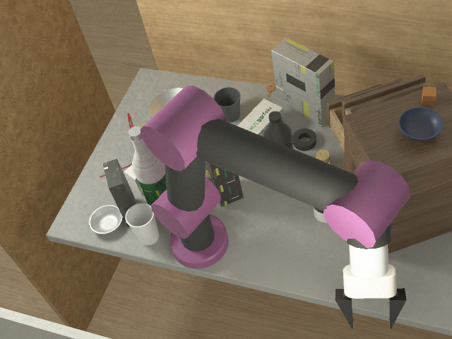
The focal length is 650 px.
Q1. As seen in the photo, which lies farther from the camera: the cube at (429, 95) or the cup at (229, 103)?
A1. The cup.

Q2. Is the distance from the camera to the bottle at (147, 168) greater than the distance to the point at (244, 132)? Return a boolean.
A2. True

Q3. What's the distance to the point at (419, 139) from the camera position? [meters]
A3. About 1.30 m.

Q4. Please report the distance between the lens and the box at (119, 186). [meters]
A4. About 1.56 m.

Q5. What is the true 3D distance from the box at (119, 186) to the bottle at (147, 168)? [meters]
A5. About 0.09 m.

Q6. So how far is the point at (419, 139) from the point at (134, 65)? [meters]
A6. About 2.16 m.

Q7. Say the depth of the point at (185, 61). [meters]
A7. About 2.13 m.

